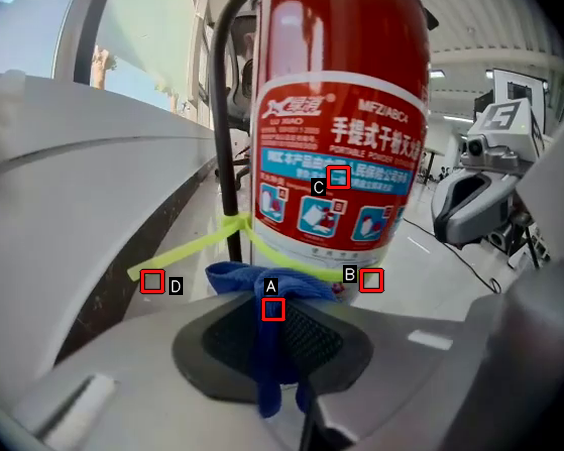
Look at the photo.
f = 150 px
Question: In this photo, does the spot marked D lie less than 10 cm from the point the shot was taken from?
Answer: no

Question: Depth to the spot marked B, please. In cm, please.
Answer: 35.1

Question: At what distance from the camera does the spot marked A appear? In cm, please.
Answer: 9.3

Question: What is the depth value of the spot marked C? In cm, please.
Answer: 6.5

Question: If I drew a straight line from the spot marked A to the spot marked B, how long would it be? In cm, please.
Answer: 35.7

